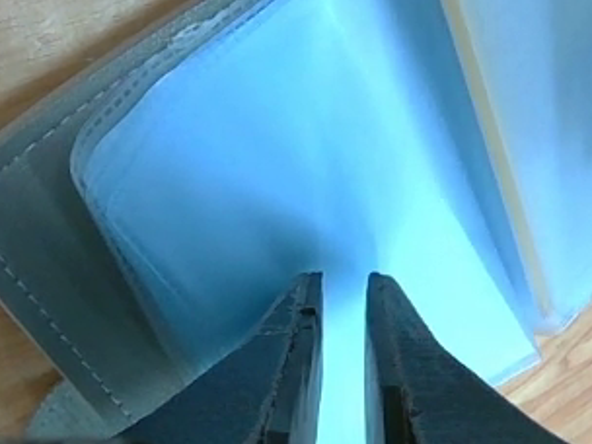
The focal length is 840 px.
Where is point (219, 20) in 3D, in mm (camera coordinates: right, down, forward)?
(-11, -30, 126)

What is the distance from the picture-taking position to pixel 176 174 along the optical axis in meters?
0.128

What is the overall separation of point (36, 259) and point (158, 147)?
0.079 feet

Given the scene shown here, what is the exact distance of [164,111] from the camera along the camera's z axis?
124 mm

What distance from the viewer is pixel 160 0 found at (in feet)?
0.407

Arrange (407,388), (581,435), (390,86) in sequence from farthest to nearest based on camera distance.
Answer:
(581,435) > (390,86) > (407,388)

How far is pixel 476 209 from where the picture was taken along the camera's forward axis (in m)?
0.160

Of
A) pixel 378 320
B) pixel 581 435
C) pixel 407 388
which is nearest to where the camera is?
pixel 407 388

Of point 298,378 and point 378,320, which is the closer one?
point 298,378

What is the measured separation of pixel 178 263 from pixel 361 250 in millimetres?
35

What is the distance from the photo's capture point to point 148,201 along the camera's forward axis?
0.127 metres

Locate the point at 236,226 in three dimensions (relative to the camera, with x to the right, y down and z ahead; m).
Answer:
(-0.009, 0.001, 0.136)

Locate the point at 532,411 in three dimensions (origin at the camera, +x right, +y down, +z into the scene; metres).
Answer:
(0.060, 0.048, 0.210)

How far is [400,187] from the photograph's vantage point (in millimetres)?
150

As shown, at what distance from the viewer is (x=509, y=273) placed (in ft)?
0.557

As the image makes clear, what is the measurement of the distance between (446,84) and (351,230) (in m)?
0.030

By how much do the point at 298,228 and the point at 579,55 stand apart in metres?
0.063

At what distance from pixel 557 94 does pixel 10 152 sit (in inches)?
3.81

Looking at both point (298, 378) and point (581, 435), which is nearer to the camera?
point (298, 378)

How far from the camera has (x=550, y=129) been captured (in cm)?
15.7

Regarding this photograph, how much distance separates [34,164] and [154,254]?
0.022 meters

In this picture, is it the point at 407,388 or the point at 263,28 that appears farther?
the point at 263,28

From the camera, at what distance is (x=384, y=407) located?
0.090 m
